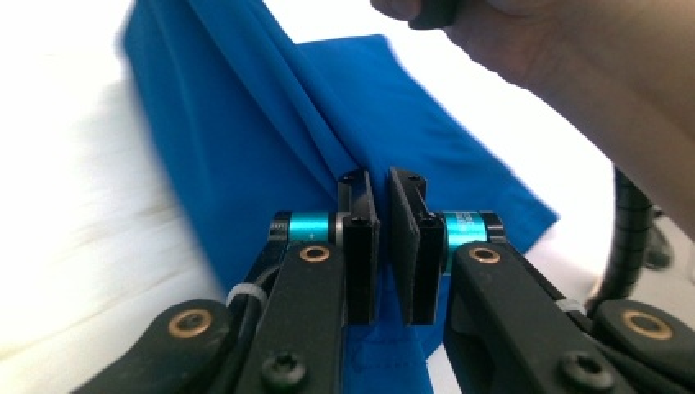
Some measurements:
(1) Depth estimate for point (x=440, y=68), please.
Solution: 361 millimetres
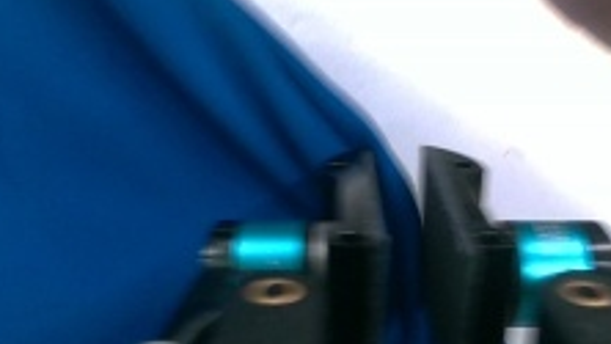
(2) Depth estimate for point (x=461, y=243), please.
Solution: 87 millimetres
